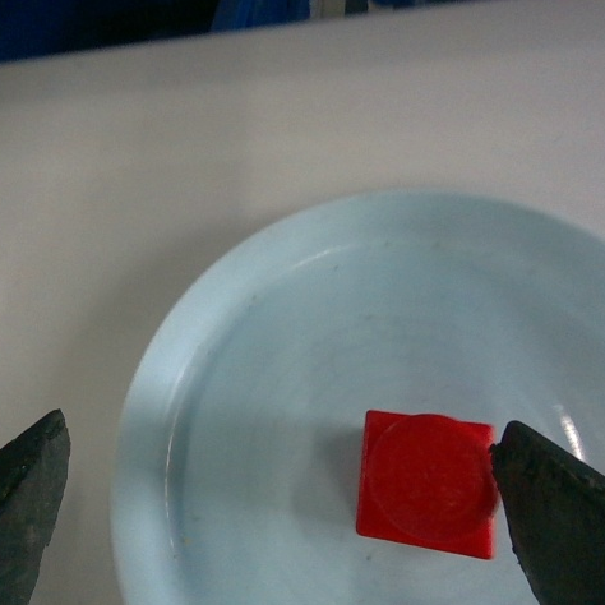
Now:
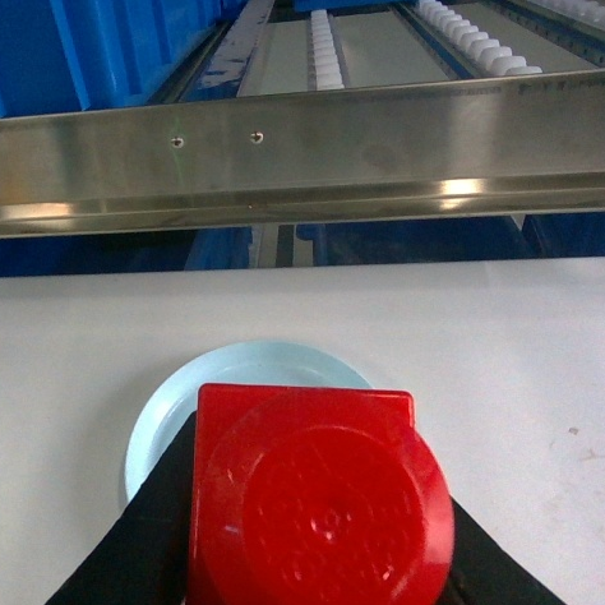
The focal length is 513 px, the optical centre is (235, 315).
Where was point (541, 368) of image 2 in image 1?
out of view
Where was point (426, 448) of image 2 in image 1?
on the gripper
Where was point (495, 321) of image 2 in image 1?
out of view
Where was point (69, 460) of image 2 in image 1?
[9, 417]
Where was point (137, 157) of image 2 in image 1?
out of view
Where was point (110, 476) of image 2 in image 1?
[81, 453]
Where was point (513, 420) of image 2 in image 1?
out of view
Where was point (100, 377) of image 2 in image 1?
[57, 252]
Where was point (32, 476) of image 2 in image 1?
out of view
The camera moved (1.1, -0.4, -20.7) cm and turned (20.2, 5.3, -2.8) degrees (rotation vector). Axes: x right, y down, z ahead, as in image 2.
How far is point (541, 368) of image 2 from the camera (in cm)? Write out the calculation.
In image 1: out of view, so can't triangulate
Estimated depth ≈ 38.2 cm
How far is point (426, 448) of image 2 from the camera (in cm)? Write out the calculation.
In image 1: it moves with the camera, so can't triangulate
Estimated depth ≈ 6.3 cm
